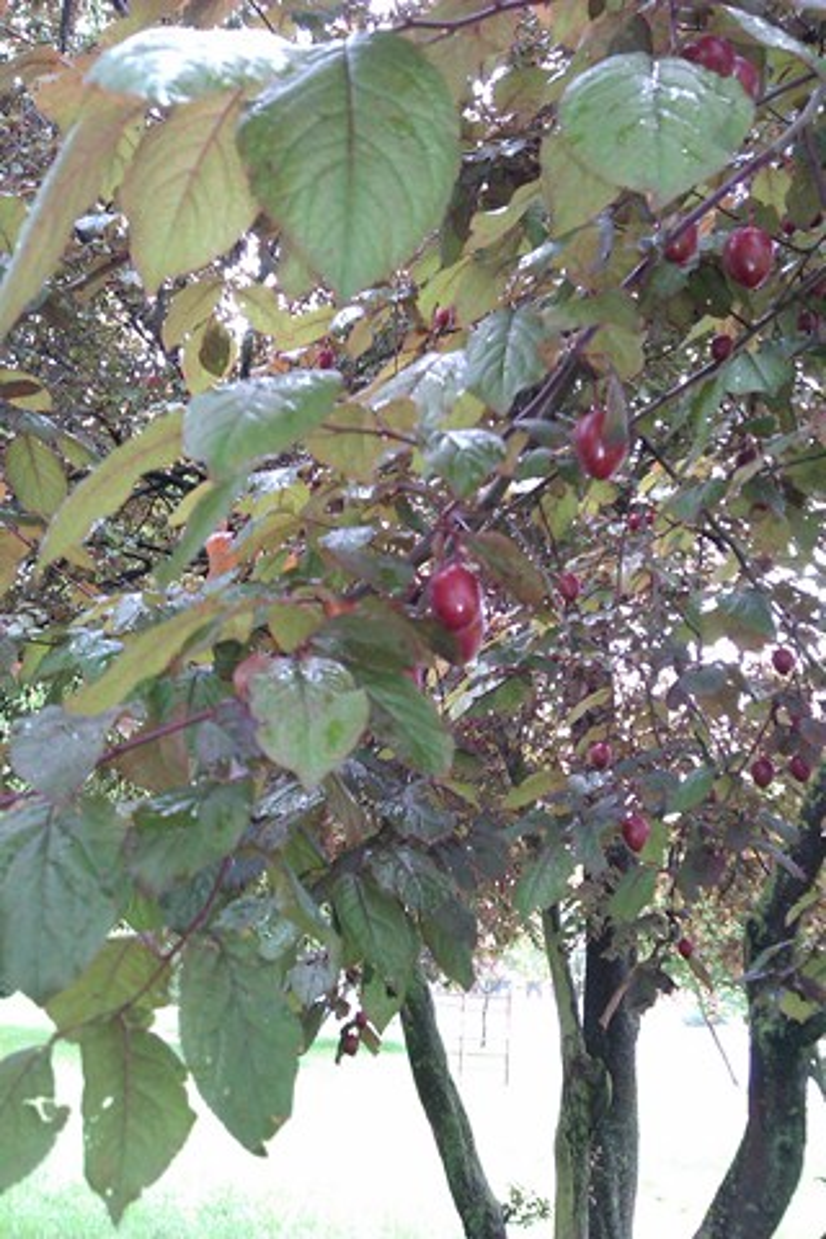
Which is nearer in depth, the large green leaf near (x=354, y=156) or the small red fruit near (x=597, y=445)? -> large green leaf
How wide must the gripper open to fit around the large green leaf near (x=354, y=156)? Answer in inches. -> 2.2
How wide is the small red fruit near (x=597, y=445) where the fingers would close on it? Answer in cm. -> 1.8
